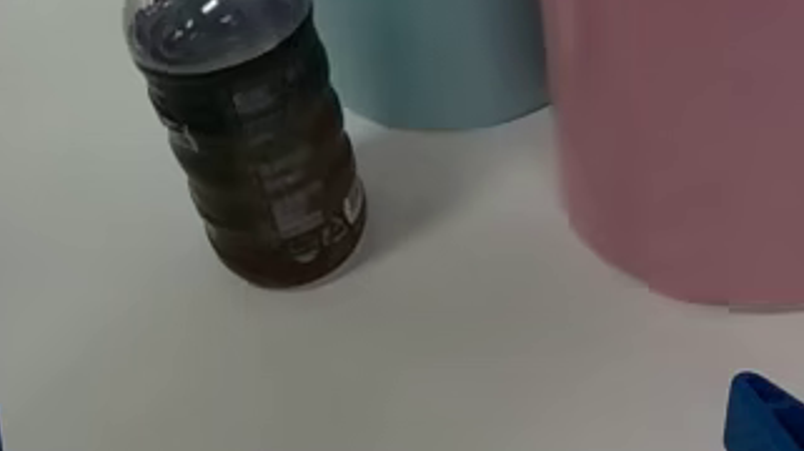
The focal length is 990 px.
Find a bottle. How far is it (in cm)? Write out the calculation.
Location: (229, 41)
Opposite edges: (147, 85), (319, 39)
Apparent size = sqrt((319 - 147)^2 + (85 - 39)^2) = 178 px
Physical size ≈ 6.3 cm
Depth = focal length * physical size / apparent size = 990 * 6.3 / 178 = 35.0 cm
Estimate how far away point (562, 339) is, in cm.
37.1
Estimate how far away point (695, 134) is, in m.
0.318
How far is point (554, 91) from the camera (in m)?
0.379
